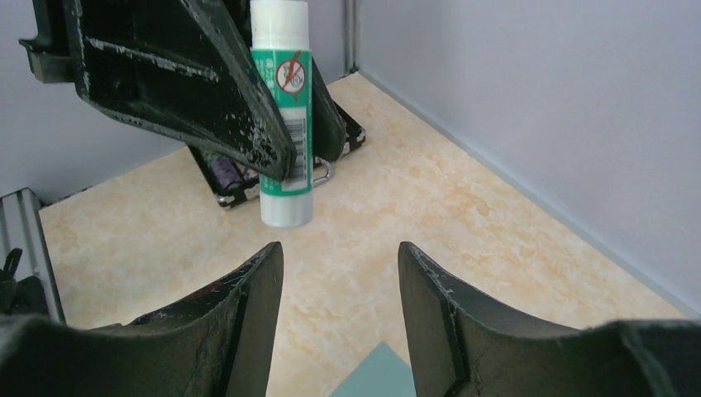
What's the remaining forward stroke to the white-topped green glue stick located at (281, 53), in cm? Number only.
1.9
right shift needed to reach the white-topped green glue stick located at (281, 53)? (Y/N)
N.
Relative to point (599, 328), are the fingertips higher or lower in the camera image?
Higher.
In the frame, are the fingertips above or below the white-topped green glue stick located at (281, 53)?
Below.
